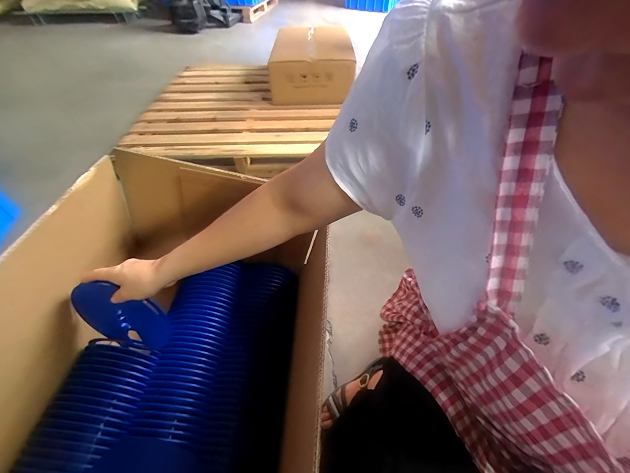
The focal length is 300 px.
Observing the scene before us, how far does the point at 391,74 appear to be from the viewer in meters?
0.217

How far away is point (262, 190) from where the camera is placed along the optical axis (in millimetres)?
386

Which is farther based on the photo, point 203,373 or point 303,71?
point 303,71

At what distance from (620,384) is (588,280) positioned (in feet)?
0.210

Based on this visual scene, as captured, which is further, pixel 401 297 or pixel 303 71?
pixel 303 71

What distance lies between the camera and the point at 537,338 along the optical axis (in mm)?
213

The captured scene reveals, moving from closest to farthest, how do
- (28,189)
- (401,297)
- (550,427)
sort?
(550,427), (401,297), (28,189)

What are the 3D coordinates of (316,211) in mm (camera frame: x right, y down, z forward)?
(1, -29, 342)

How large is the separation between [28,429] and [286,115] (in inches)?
51.95

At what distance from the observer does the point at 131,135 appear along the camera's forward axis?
4.218 ft

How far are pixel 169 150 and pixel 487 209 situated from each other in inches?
51.11

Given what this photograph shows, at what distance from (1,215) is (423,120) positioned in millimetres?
1450

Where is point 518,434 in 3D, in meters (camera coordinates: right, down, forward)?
(0.159, 0.155, 0.232)

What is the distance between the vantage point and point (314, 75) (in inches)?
53.38

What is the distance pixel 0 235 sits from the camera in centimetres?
101.4

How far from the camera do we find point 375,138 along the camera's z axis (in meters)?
0.251

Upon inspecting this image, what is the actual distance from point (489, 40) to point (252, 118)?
1.328 metres

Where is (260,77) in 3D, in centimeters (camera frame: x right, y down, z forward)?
(-30.4, -88.2, 163.5)

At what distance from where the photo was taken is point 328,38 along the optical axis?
1.531 metres

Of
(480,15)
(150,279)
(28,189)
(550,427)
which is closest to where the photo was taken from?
(480,15)

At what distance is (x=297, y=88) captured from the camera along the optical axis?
1397 mm

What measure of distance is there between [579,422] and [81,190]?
2.163 feet

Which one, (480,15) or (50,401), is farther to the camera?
(50,401)
